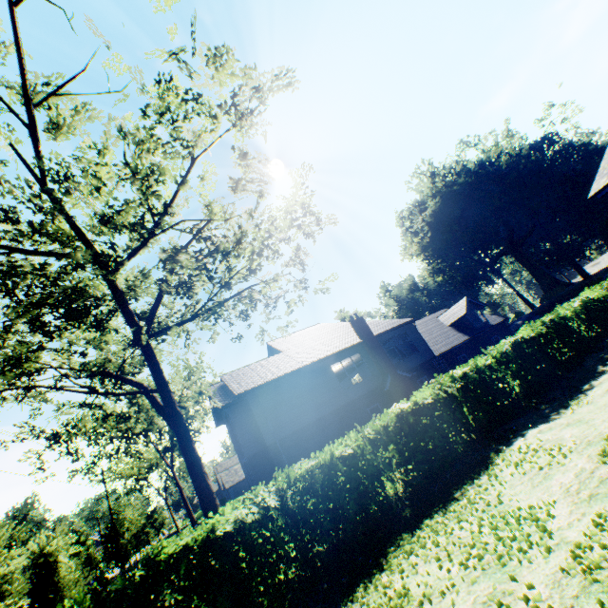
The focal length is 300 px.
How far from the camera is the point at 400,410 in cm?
1049

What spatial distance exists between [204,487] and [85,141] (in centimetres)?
1015

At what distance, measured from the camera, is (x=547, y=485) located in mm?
5949

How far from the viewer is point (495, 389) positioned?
1207cm

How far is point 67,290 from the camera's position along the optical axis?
792 centimetres

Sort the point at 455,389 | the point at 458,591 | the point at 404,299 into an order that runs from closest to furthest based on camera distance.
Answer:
the point at 458,591
the point at 455,389
the point at 404,299

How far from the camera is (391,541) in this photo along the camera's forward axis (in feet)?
24.1

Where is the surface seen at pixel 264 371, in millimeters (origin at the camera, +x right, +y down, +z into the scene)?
(-2727, 4699, 21031)

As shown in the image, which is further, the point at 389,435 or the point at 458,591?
the point at 389,435

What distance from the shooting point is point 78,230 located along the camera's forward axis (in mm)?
7668

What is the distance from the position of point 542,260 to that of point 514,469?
65853mm

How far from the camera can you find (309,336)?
86.3 feet

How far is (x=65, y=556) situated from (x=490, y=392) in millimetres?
23806

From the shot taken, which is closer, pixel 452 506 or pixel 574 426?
pixel 452 506

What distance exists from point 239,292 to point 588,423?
35.7ft

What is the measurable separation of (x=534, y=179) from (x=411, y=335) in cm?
3875

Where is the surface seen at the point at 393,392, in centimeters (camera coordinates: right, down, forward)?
(629, 622, 2130)

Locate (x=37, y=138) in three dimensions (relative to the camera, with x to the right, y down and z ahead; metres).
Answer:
(-5.47, -3.40, 6.24)

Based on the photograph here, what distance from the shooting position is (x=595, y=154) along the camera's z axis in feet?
150

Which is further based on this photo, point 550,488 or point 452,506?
point 452,506

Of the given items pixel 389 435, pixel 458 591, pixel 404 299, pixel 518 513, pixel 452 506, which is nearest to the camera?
pixel 458 591

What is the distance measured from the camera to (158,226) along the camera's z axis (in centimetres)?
864

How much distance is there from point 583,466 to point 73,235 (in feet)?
43.5
